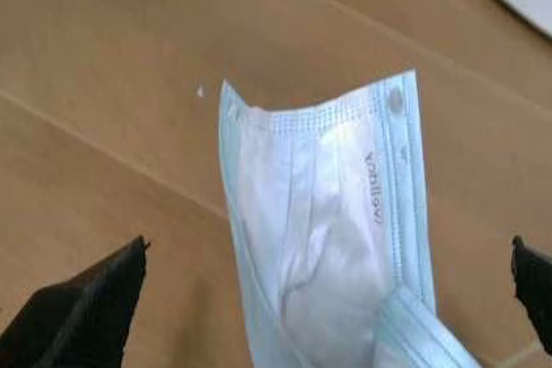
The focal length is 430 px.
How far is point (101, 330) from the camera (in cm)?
9.4
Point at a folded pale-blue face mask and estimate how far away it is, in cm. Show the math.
Location: (345, 325)
Opposite edges: (247, 336), (432, 278)
Size in pixels = sqrt((432 - 247)**2 + (336 - 278)**2) = 194 px
Actual size ~ 8.5 cm
Depth = focal length * actual size / size in pixels = 430 * 8.5 / 194 = 18.8 cm
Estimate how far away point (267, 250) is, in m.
0.18
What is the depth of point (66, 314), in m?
0.09
